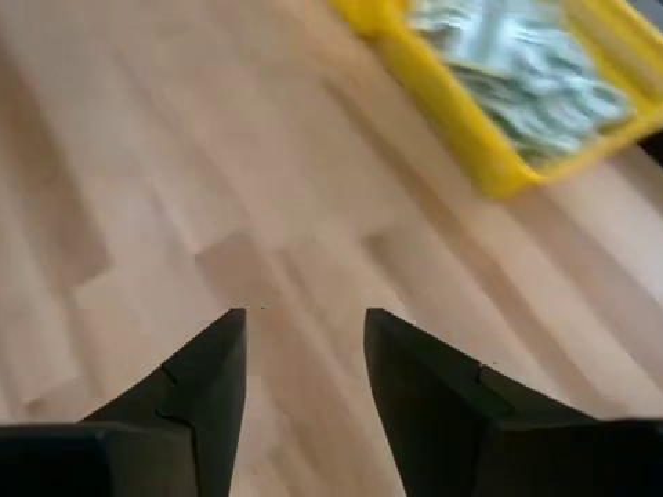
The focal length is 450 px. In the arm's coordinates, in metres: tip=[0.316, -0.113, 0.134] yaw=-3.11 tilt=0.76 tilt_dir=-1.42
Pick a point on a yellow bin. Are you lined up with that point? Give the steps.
Yellow bin: at (642, 64)
Going straight down, the gripper lands at: (323, 387)
Gap right in the image ≈ 0.182 m
Gap up in the image ≈ 0.163 m
Image right, in the arm's axes = (cos(yaw), sin(yaw)) = (cos(-3.11), sin(-3.11)) = (-1.000, -0.032)
Image up, in the arm's axes = (-sin(yaw), cos(yaw)) = (0.032, -1.000)
Move = gap right × image right + gap up × image up = 0.182 × (-1.000, -0.032) + 0.163 × (0.032, -1.000) = (-0.177, -0.169) m
Target = tip + move = (0.316, -0.113) + (-0.177, -0.169) = (0.139, -0.282) m
Length of the move = √((-0.177)² + (-0.169)²) = 0.245 m
Lined up (within 0.02 m)? 0.245 ≥ 0.02, so no
